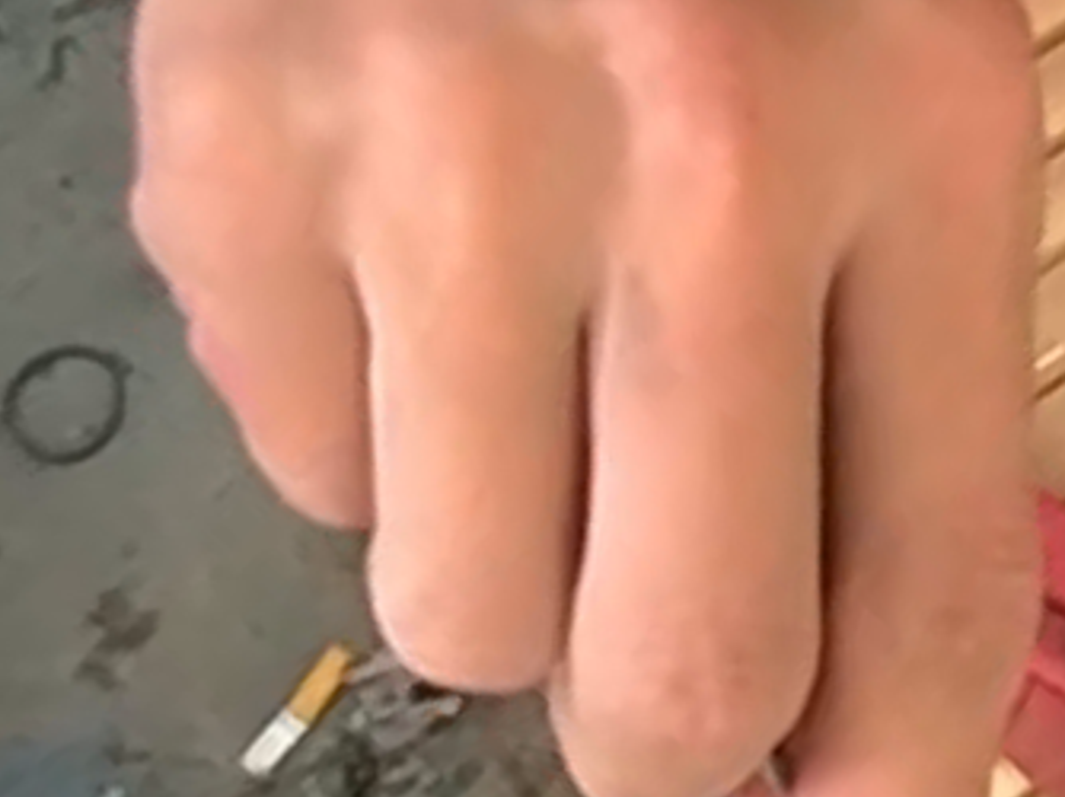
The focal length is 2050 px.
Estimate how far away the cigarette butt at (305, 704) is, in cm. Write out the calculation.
Endpoints: (351, 649), (248, 777)
Actual span ≈ 4.5 cm
Span in pixels = √((351 − 248)² + (777 − 649)²) = 164 px
Distance = focal length × actual span ÷ span in pixels = 2050 × 4.5 ÷ 164 = 56.2 cm
